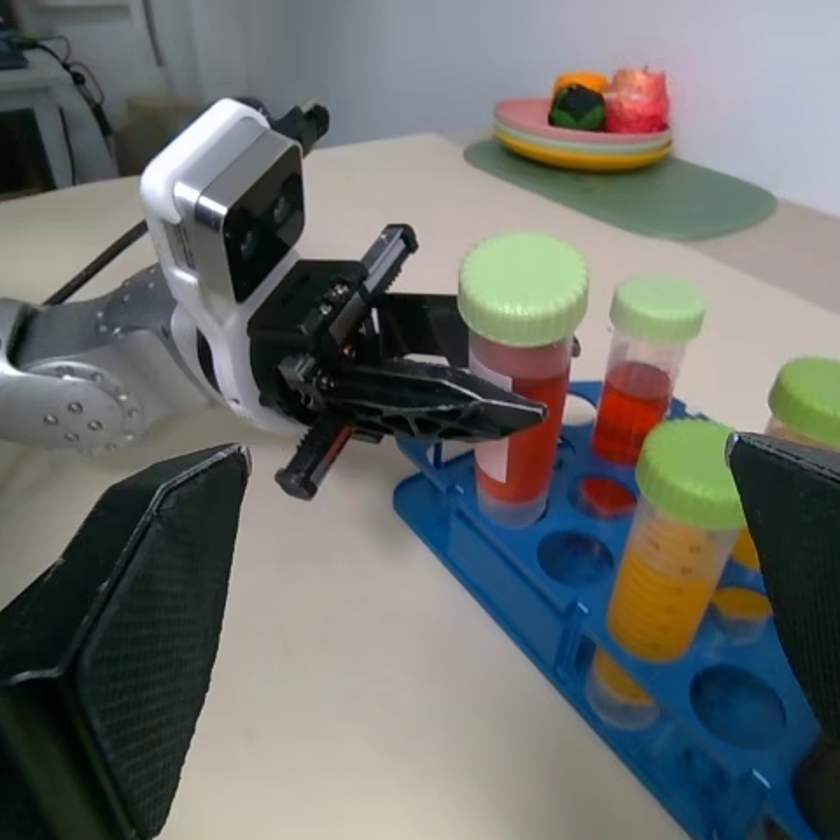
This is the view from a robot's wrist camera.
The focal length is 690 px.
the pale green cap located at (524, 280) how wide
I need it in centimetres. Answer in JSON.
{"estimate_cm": 3.9}
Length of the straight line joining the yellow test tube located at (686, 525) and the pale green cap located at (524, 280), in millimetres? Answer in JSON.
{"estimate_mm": 84}
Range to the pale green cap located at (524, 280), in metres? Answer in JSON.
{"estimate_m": 0.206}
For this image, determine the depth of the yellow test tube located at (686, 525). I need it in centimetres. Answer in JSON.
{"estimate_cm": 18.3}
